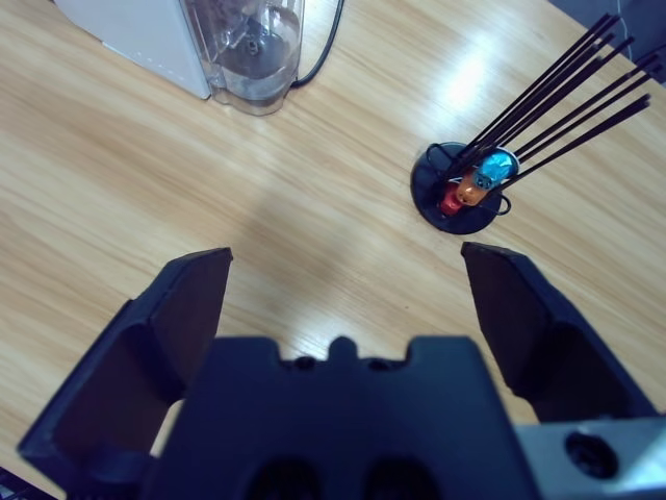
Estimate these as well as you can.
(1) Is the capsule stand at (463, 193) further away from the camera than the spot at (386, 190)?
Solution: No.
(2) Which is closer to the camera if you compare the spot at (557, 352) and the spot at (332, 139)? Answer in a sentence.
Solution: In the depth comparison of the spot at (557, 352) and the spot at (332, 139), the closer one is the spot at (557, 352).
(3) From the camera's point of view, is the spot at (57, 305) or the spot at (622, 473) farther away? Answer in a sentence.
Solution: Of the spot at (622, 473) and the spot at (57, 305), the one with the larger depth is the spot at (57, 305).
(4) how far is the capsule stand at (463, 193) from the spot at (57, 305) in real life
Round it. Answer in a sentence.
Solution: distance from the spot at (57, 305) to the capsule stand at (463, 193) is roughly 15 inches
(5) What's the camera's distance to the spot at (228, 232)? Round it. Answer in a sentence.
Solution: Seen from the camera, the spot at (228, 232) lies at a depth of 12 inches.
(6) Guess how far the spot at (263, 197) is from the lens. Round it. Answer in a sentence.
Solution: Relative to the camera, the spot at (263, 197) sits at a depth of 13 inches.
